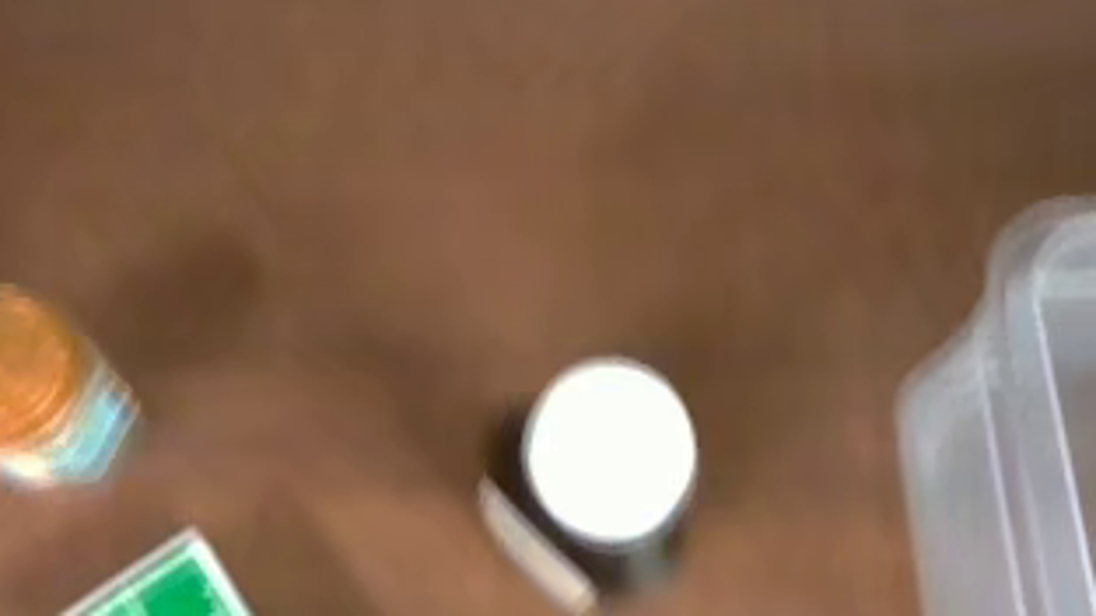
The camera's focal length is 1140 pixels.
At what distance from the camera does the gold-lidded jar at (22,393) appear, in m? 0.272 meters.
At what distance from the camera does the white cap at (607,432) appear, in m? 0.211 meters.
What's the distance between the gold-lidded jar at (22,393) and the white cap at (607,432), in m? 0.148 meters.
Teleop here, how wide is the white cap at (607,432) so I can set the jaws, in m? 0.032 meters.
